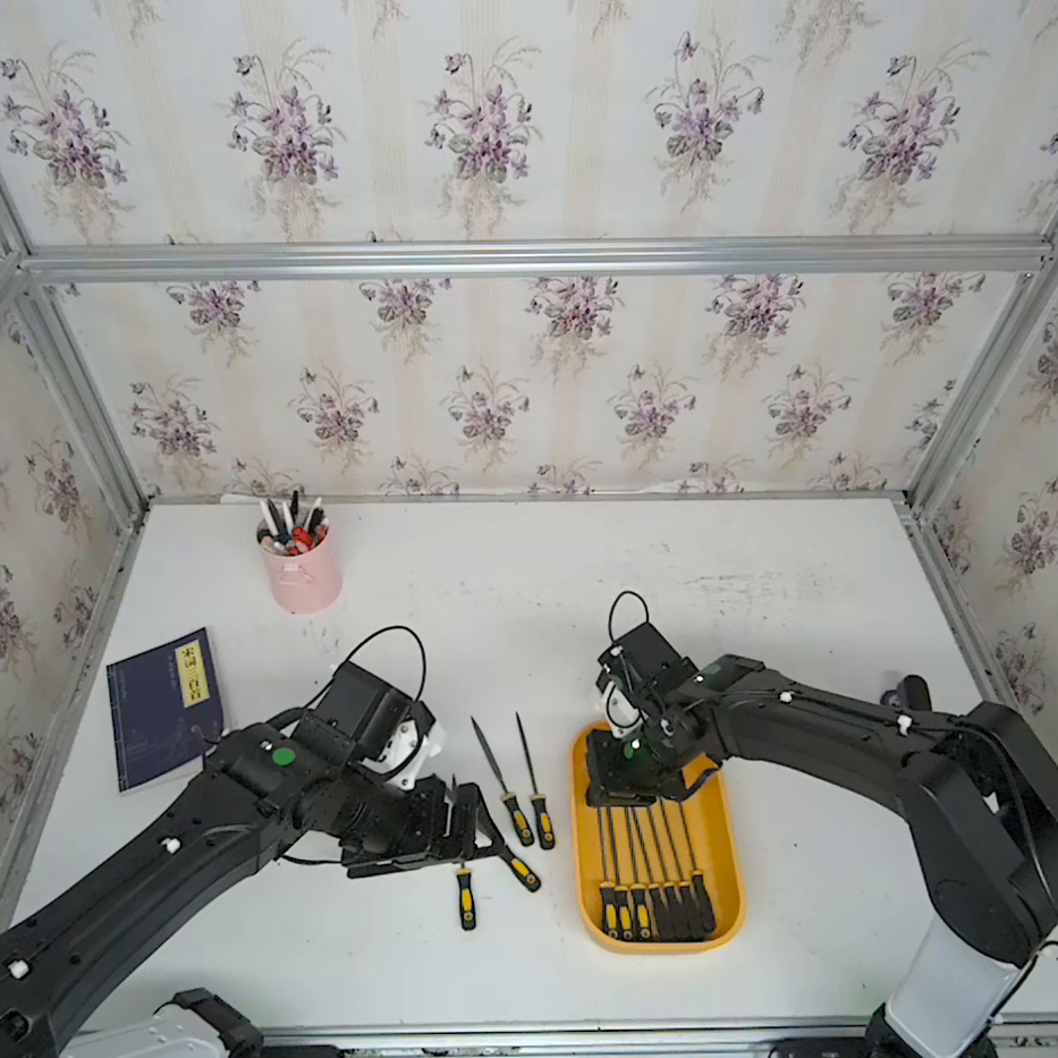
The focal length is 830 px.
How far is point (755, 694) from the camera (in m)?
0.645
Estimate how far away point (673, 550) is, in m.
1.184
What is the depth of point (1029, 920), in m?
0.464
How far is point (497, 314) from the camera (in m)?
1.050
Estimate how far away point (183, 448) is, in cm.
120.2
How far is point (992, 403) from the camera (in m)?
1.109
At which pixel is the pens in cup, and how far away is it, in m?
(288, 530), 1.068 m
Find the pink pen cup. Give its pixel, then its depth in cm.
(309, 581), 103.5 cm
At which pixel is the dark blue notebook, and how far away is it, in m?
(164, 696), 1.003 m
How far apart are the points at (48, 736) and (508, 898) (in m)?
0.612
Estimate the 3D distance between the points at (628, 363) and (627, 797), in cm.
59.1
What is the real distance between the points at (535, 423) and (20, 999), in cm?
92.2
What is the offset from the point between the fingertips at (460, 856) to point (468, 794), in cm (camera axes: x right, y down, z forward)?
1.0, -7.5, -6.6
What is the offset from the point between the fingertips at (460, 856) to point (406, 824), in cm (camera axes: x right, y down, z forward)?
-4.1, -5.3, -8.0
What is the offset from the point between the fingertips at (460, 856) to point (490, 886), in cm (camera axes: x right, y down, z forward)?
2.6, 6.6, 10.3
